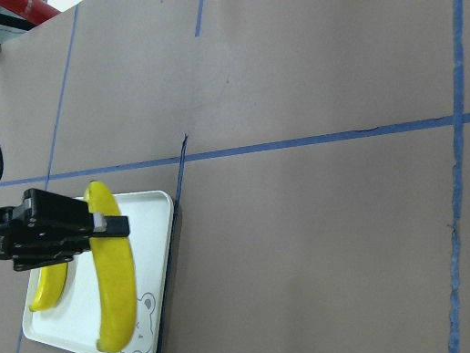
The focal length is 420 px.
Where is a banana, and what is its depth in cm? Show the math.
Position in the image: (53, 275)
Edge pixels: (39, 284), (62, 291)
Apparent size = sqrt((62 - 39)^2 + (291 - 284)^2) = 24 px
True size: about 4.1 cm
Depth = focal length * true size / apparent size = 420 * 4.1 / 24 = 71.7 cm
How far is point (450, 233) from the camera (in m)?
0.412
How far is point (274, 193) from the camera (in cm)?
54.0
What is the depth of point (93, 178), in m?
0.782
